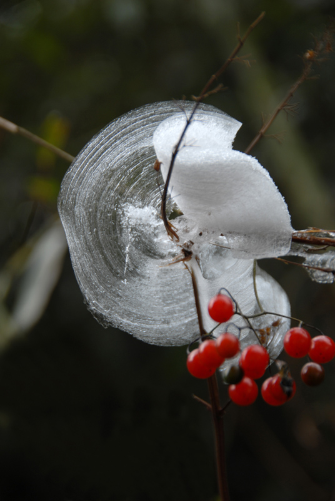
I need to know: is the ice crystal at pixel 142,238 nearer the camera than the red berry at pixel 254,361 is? No.
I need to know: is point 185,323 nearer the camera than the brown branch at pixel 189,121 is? No.
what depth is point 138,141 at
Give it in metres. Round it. 0.13 m.
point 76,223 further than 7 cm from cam Yes.
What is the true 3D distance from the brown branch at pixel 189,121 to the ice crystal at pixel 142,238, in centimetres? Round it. 4 cm.
